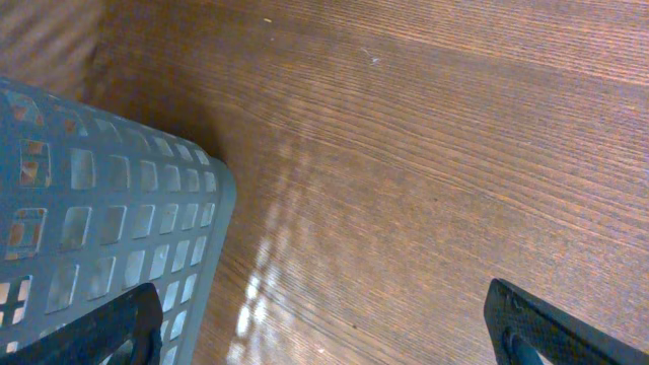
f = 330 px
1. Determine whether the spot at (454, 37) is positioned at a distance of less than 700 mm from the camera.
Yes
2. The spot at (123, 196) closer than the spot at (271, 157)?
Yes
3. I'm trying to tell which is farther from the camera, the spot at (116, 31) or the spot at (20, 55).
Comparing the spot at (20, 55) and the spot at (116, 31), the more distant object is the spot at (20, 55).
4. Can you measure the spot at (116, 31) to the spot at (454, 37)?
In the real scene, the spot at (116, 31) and the spot at (454, 37) are separated by 437 mm, point to point.
